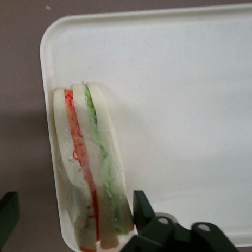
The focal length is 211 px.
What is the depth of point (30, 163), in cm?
24.3
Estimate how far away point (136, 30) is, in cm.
21.6
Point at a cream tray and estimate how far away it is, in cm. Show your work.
Location: (190, 100)
Edges: (157, 11), (168, 213)
Apparent span = √((168 − 157)² + (213 − 11)²) = 202 px
True span ≈ 22.6 cm
Depth = focal length × true span ÷ apparent span = 211 × 22.6 ÷ 202 = 23.6 cm
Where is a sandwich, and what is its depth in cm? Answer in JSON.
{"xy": [87, 165], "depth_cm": 15.7}
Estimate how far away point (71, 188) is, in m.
0.15
